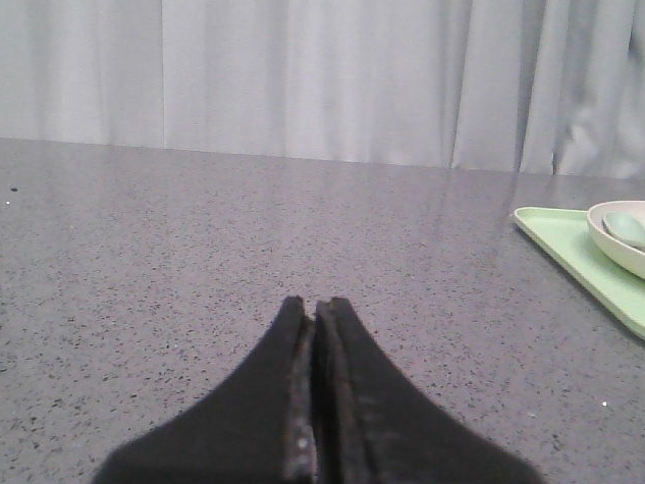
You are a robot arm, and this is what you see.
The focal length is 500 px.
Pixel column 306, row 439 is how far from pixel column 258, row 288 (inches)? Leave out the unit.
12
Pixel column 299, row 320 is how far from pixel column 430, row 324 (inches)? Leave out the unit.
9
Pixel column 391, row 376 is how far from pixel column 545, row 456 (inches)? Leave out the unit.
7
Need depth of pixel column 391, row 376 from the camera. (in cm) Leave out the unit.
8
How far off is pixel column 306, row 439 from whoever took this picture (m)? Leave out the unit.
0.07
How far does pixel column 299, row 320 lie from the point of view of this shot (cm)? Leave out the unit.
11
